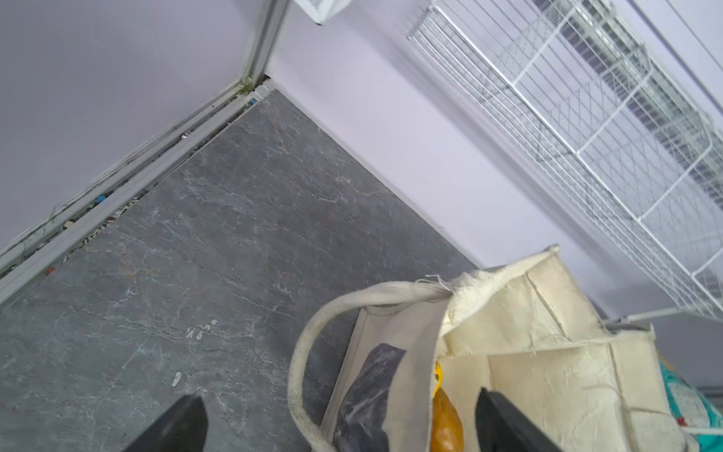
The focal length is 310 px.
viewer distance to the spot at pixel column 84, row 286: 0.308 metres
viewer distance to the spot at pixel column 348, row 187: 0.602 metres
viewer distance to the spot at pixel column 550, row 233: 0.663 metres
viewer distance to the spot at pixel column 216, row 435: 0.317 metres
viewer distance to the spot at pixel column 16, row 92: 0.241 metres
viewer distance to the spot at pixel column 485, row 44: 0.481 metres
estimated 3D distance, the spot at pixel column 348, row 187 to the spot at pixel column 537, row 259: 0.395 metres
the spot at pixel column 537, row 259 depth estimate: 0.255 metres
